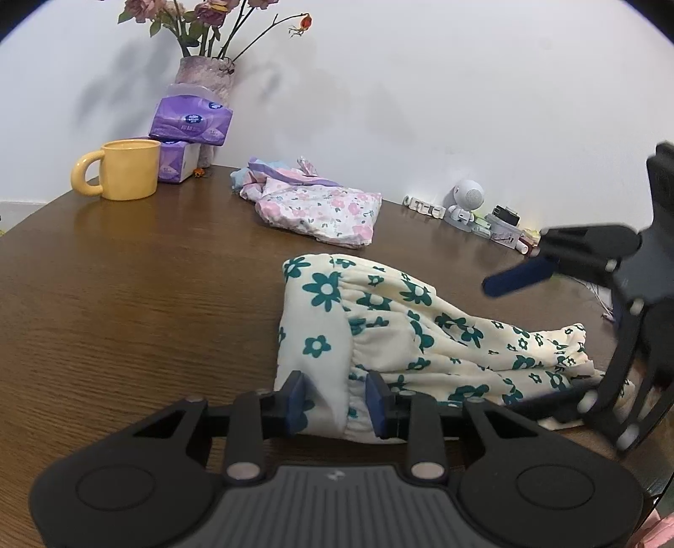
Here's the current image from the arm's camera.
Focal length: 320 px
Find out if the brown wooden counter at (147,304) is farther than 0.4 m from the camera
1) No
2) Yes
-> 1
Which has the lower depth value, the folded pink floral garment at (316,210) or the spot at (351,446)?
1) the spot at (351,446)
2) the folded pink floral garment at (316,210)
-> 1
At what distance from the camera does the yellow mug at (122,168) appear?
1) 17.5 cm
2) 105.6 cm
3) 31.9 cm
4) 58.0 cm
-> 3
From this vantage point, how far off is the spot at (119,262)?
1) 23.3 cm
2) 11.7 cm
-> 1
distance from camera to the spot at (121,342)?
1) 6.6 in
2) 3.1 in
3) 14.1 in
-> 1
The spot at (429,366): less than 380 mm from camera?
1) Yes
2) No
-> 1
